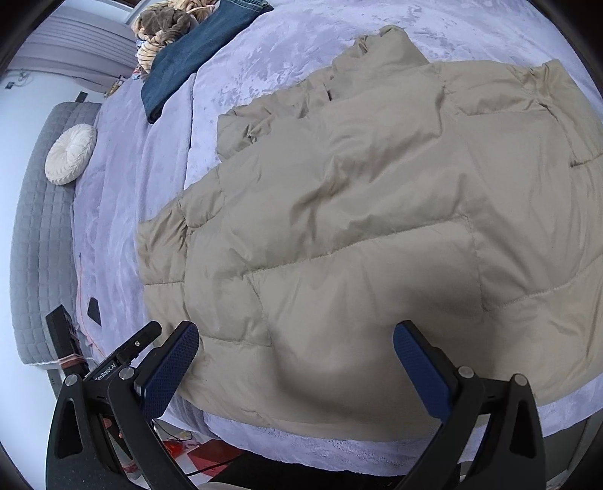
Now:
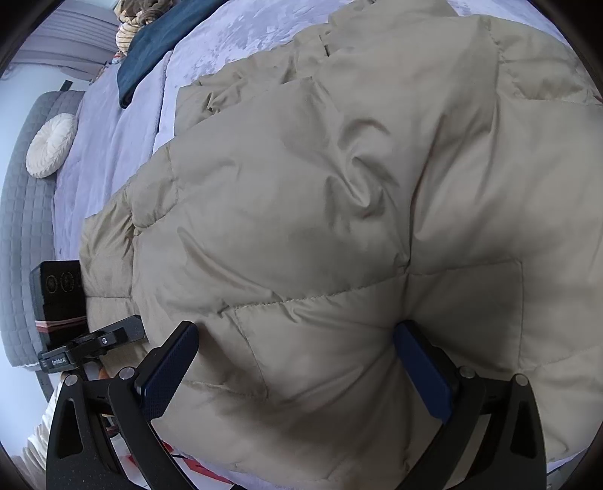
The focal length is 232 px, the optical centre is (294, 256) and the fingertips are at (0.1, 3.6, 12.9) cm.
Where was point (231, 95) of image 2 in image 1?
[264, 127]
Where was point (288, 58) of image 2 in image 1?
[302, 99]
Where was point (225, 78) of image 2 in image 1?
[254, 110]
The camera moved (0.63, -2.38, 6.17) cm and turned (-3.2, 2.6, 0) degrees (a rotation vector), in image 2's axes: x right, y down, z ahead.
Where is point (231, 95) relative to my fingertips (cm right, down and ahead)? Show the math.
In image 1: (264, 127)
Lens distortion: too large to triangulate
Depth by eye: about 13.4 cm
Right of the camera: about -4.5 cm
Down from the camera: about -11.7 cm
From the fingertips = (right, down, depth) - fingertips = (-4.5, -11.7, 13.4) - (0.1, 3.6, 12.9) = (-4.6, -15.3, 0.5) cm
Would the fingertips close on that exact spot? no
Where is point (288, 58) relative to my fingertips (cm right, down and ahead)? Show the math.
In image 1: (302, 99)
Lens distortion: too large to triangulate
Depth by eye: about 11.9 cm
Right of the camera: about -0.4 cm
Down from the camera: about -13.9 cm
From the fingertips = (right, down, depth) - fingertips = (-0.4, -13.9, 11.9) - (0.1, 3.6, 12.9) = (-0.5, -17.5, -1.0) cm
Would the fingertips close on that exact spot? no
